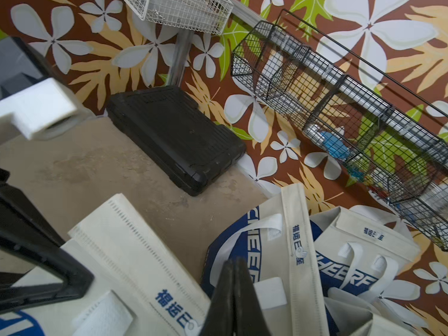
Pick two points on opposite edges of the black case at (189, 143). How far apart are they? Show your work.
True size: about 35.7 cm
Opposite edges: (135, 91), (220, 173)
Size in the image = sqrt((220 - 135)^2 + (173 - 91)^2) = 118 px
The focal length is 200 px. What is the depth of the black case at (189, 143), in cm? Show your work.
Distance from the camera = focal length * true size / size in the image = 200 * 35.7 / 118 = 60.5 cm
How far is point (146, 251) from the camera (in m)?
0.134
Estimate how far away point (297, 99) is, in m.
0.564
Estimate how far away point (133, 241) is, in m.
0.132
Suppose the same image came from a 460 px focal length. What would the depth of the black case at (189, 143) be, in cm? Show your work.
Distance from the camera = focal length * true size / size in the image = 460 * 35.7 / 118 = 139.2 cm
